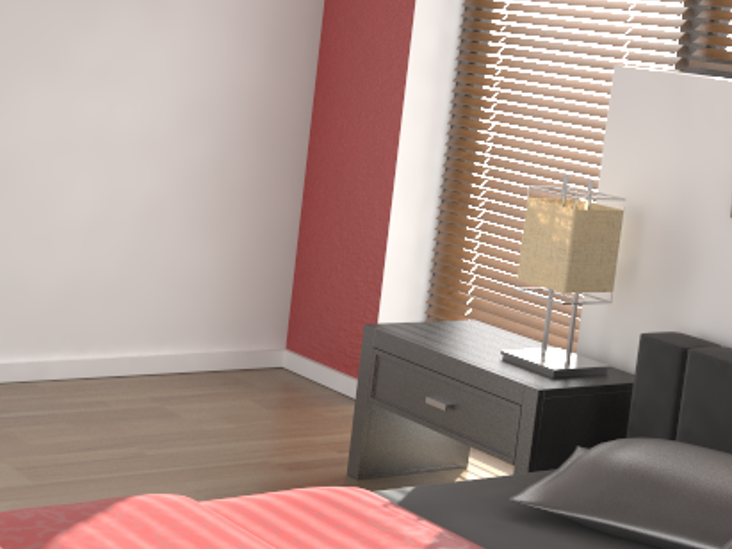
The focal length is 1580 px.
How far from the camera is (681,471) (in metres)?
3.12

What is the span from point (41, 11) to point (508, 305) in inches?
66.4

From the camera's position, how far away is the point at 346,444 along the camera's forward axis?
4680 millimetres

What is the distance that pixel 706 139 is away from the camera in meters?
3.92

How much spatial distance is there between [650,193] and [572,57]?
2.53 feet

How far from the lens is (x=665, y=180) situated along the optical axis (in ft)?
13.2

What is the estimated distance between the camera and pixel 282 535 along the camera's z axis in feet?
9.23

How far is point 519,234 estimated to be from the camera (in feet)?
16.0

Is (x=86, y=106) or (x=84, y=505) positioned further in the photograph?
(x=86, y=106)

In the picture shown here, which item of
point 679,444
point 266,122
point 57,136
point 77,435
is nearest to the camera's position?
point 679,444

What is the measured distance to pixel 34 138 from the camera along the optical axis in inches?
191

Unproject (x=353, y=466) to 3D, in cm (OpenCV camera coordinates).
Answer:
(-3, 52, 436)

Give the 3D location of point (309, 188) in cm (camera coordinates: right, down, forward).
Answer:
(-20, -30, 546)

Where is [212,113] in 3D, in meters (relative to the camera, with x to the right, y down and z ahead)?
(-0.51, -0.53, 5.21)

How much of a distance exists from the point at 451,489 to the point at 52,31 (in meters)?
2.23

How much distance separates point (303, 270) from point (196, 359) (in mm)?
483

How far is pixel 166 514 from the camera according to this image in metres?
2.78

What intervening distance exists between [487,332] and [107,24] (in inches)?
61.7

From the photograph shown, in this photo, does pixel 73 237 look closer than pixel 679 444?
No

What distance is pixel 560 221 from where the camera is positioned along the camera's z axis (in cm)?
391

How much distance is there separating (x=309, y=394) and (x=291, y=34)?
47.7 inches

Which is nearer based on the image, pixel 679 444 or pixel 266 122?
pixel 679 444

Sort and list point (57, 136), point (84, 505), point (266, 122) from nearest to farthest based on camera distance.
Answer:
point (84, 505), point (57, 136), point (266, 122)
